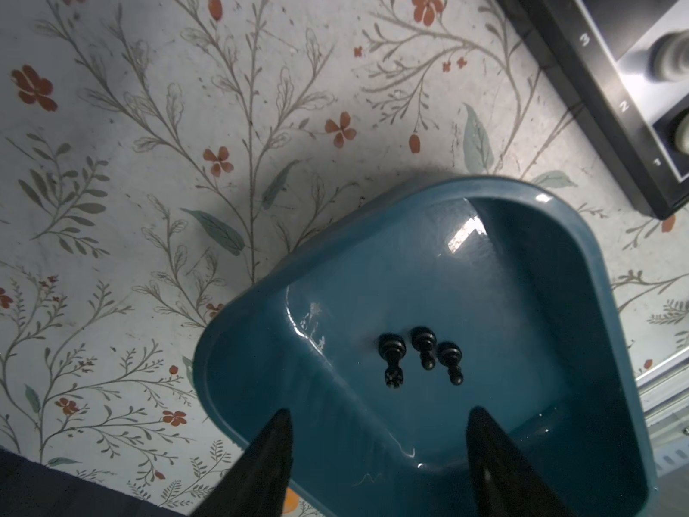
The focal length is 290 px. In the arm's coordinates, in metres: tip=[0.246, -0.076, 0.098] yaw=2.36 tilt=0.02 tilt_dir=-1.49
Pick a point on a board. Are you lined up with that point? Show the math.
Board: at (592, 42)
Spot straight below the gripper: (378, 283)
Error right in the image ≈ 0.082 m
Error up in the image ≈ 0.108 m
Image right, in the arm's axes = (cos(yaw), sin(yaw)) = (cos(2.36), sin(2.36)) = (-0.710, 0.704)
Image up, in the arm's axes = (-sin(yaw), cos(yaw)) = (-0.704, -0.710)
Move = error right · image right + error up · image up = 0.082 · (-0.710, 0.704) + 0.108 · (-0.704, -0.710) = (-0.134, -0.019) m
Target = tip + move = (0.246, -0.076) + (-0.134, -0.019) = (0.112, -0.095) m
Distance to move = √((-0.134)² + (-0.019)²) = 0.135 m
Lined up (within 0.02 m)? 0.135 ≥ 0.02, so no
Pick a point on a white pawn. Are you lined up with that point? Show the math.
White pawn: at (687, 51)
Spot straight below the gripper: (378, 283)
Error right in the image ≈ 0.111 m
Error up in the image ≈ 0.105 m
Image right, in the arm's axes = (cos(yaw), sin(yaw)) = (cos(2.36), sin(2.36)) = (-0.710, 0.704)
Image up, in the arm's axes = (-sin(yaw), cos(yaw)) = (-0.704, -0.710)
Move = error right · image right + error up · image up = 0.111 · (-0.710, 0.704) + 0.105 · (-0.704, -0.710) = (-0.153, 0.004) m
Target = tip + move = (0.246, -0.076) + (-0.153, 0.004) = (0.093, -0.072) m
Distance to move = √((-0.153)² + 0.004²) = 0.153 m
Lined up (within 0.02 m)? 0.153 ≥ 0.02, so no
